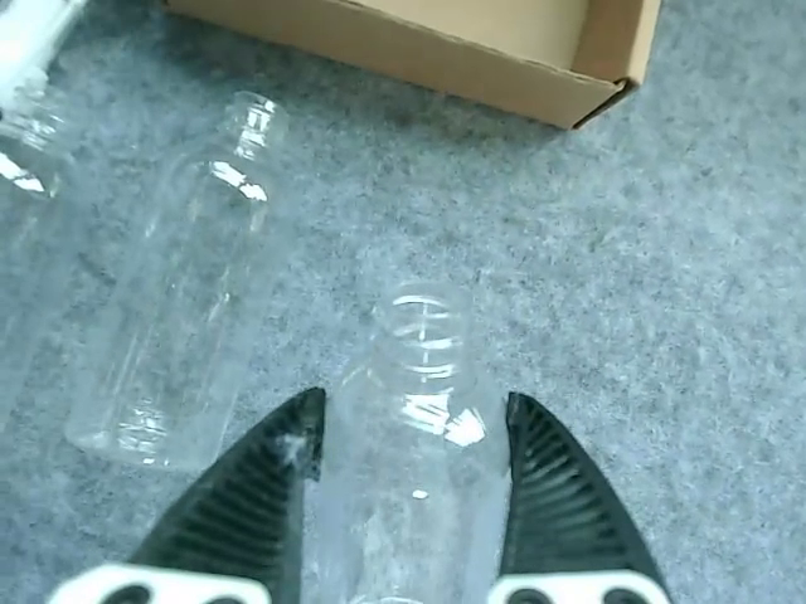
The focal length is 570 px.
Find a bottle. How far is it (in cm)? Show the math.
Location: (166, 361)
Endpoints: (131, 462), (254, 95)
Size in pixels = sqrt((254 - 131)**2 + (462 - 95)**2) = 387 px
Actual size ~ 12.9 cm
Depth = focal length * actual size / size in pixels = 570 * 12.9 / 387 = 19.0 cm
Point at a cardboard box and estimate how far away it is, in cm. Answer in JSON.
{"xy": [510, 62], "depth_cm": 17.3}
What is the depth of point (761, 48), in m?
0.232
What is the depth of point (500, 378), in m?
0.207
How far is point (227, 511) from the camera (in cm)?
8.8
